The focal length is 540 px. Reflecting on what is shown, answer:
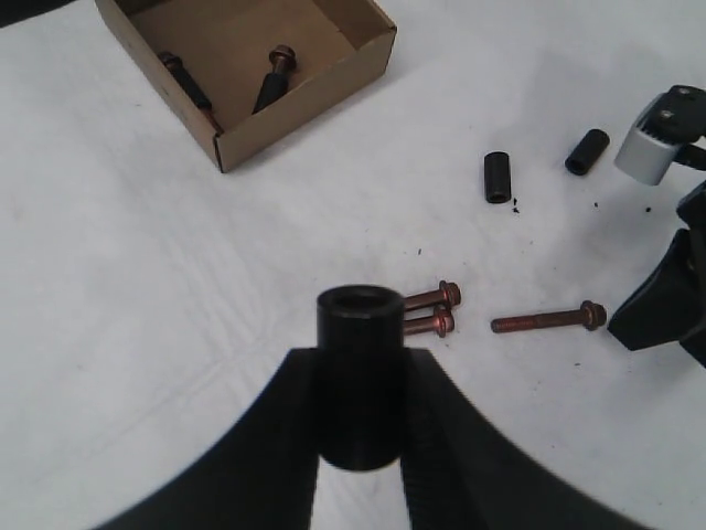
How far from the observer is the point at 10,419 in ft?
0.983

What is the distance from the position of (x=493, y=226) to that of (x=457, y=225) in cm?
2.6

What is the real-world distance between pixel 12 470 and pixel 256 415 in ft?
0.915

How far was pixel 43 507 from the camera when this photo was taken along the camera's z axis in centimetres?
28.8

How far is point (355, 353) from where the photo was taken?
103 mm

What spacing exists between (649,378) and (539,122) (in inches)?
7.55

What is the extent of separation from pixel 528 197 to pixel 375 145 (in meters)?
0.114

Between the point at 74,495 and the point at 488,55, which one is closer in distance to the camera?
the point at 74,495

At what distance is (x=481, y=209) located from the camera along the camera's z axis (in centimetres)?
37.7

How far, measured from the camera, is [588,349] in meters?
0.352

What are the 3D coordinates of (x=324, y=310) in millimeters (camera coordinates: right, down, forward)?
(-6, 14, 106)

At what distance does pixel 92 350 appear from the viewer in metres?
0.316

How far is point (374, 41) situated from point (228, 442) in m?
0.320

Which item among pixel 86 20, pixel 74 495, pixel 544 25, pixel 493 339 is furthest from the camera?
pixel 544 25

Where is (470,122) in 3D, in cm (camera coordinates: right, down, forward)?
(8.6, -8.8, 40.1)

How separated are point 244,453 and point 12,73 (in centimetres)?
38.8

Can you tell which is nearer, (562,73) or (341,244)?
(341,244)

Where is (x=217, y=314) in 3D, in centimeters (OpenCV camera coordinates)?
(-8.3, 4.4, 33.2)

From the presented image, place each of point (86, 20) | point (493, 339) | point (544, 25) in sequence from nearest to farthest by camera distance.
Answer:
point (493, 339) → point (86, 20) → point (544, 25)

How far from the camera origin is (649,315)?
0.968 ft

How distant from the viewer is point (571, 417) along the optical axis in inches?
13.26

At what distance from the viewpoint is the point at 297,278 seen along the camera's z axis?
13.59 inches

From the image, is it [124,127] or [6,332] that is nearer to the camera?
[6,332]
